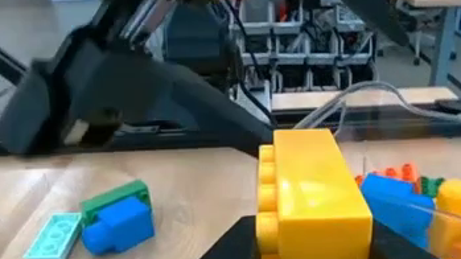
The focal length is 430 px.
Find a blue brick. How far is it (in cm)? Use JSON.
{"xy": [119, 230], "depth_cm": 37.7}
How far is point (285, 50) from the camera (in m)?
2.136
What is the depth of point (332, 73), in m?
2.133
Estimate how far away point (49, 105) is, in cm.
15.4
